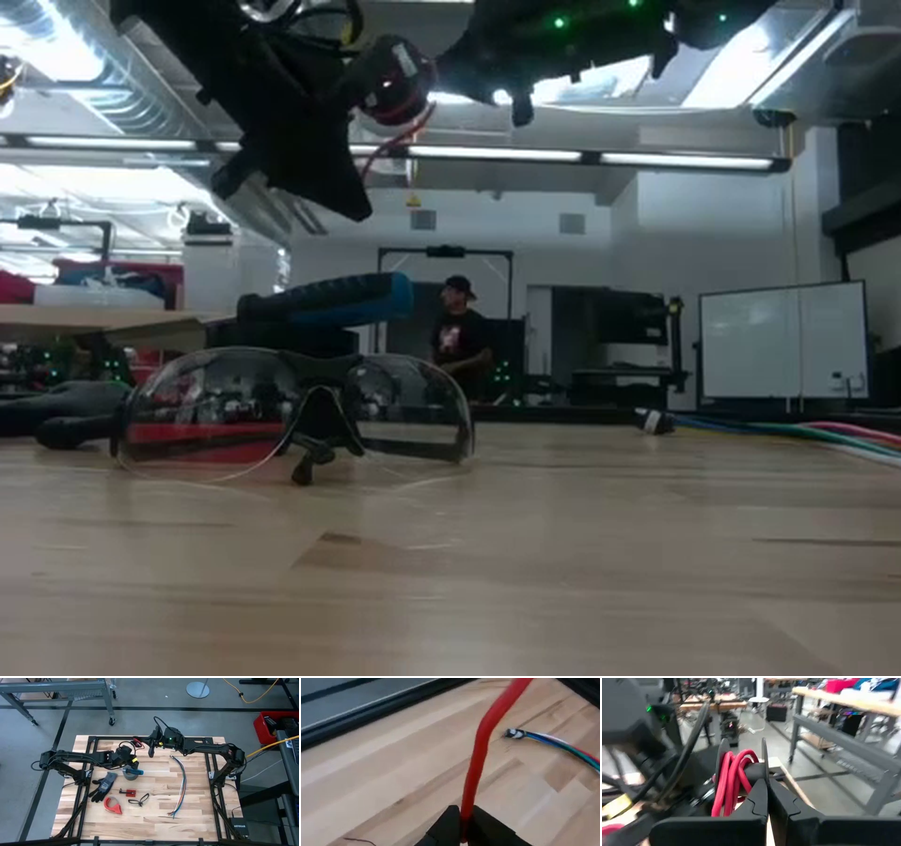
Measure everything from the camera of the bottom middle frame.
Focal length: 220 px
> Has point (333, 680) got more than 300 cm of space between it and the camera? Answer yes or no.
No.
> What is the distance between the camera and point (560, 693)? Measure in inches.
Approx. 21 in.
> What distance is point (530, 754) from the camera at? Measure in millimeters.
Approx. 397 mm.
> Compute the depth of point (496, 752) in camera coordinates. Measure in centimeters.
Approx. 38 cm.
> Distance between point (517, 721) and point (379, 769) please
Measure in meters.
Approx. 0.28 m.
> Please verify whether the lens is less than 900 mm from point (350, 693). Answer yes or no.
No.
